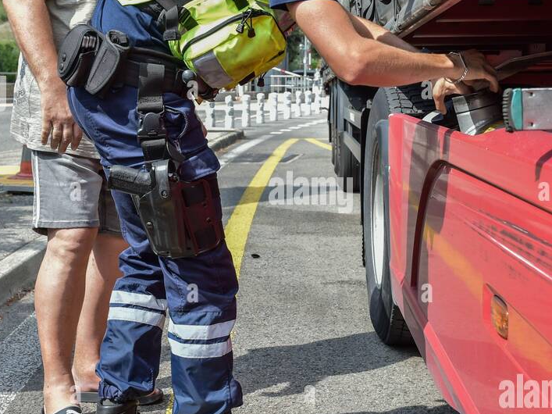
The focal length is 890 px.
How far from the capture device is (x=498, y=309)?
1922 millimetres

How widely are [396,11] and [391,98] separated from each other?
1.19 ft

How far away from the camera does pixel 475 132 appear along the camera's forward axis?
2.32 m

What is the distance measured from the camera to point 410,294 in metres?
3.16

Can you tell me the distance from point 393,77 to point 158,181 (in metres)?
0.67

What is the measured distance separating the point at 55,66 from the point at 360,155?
242 centimetres

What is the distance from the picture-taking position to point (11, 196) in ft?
25.7

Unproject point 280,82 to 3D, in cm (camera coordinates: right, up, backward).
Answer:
(23, 576, -4143)

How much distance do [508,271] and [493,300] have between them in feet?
0.48

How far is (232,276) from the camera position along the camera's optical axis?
2.55m

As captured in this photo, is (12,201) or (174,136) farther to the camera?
(12,201)

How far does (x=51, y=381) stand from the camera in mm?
3112

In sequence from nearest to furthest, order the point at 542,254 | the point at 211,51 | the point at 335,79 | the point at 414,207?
the point at 542,254 → the point at 211,51 → the point at 414,207 → the point at 335,79

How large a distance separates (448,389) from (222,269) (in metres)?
0.71

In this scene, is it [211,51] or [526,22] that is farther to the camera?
[526,22]

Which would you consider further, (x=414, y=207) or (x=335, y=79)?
(x=335, y=79)

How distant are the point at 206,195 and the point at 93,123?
41 cm

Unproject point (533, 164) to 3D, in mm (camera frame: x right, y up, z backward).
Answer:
(493, 81, -1689)

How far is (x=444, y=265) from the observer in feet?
8.30

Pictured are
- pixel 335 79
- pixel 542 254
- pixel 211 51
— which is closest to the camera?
pixel 542 254

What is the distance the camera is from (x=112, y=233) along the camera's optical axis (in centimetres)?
334

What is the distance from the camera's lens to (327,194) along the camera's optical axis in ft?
30.2

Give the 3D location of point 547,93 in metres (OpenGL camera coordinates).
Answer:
(0.50, 0.21, -1.62)
